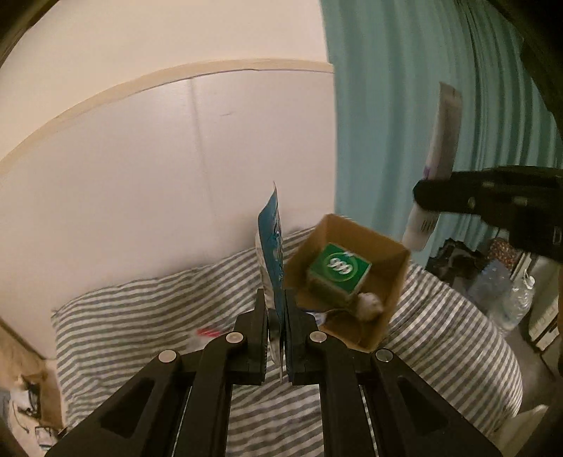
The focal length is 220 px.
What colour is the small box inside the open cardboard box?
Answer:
The small box is green.
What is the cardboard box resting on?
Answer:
It is resting on a bed with a striped cover.
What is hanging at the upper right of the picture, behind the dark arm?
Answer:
A curtain
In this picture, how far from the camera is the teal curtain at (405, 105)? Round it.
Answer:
0.60 metres
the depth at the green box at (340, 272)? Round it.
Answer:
0.35 metres
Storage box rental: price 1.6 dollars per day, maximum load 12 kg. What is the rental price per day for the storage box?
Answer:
1.6 dollars
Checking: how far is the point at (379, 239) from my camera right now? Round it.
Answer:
0.37 metres
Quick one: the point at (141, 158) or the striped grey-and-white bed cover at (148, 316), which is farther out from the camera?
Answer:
the striped grey-and-white bed cover
